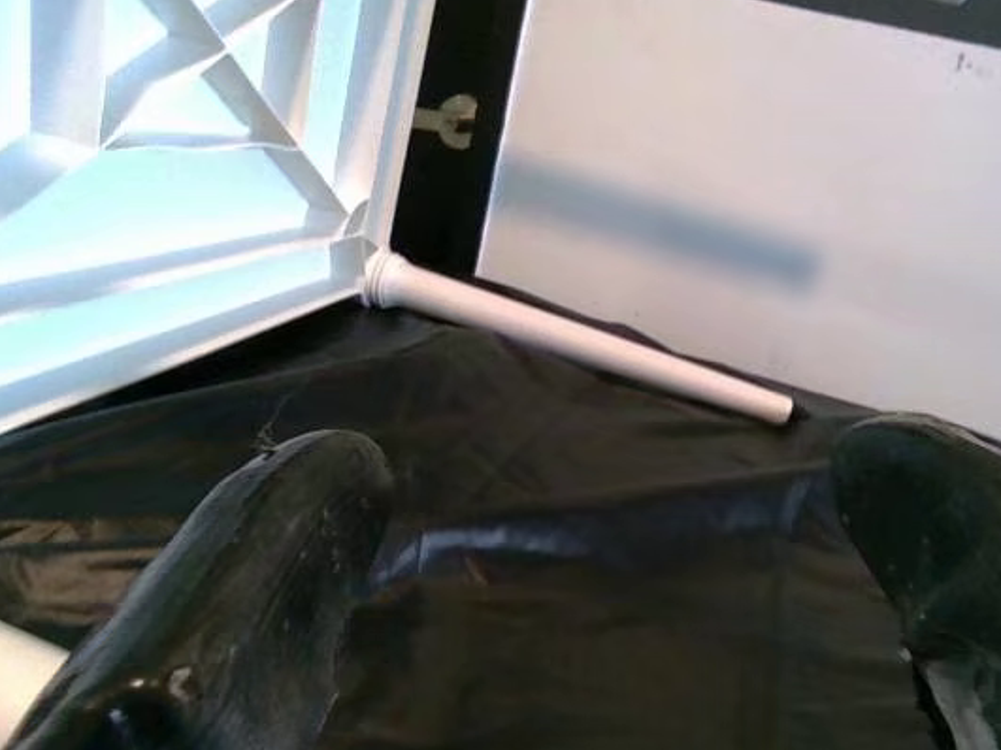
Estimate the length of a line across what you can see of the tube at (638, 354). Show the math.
Actual span ≈ 33.7 cm
Endpoints: (365, 274), (790, 399)
Apparent span = √((790 - 365)² + (399 - 274)²) = 443 px
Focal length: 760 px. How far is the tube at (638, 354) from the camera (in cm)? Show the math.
Distance = focal length · actual span / apparent span = 760 · 33.7 / 443 = 57.8 cm
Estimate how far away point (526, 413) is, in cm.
48.8
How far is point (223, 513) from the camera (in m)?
0.071
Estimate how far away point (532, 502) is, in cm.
38.1
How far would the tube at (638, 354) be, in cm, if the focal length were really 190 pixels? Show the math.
Distance = focal length · actual span / apparent span = 190 · 33.7 / 443 = 14.5 cm
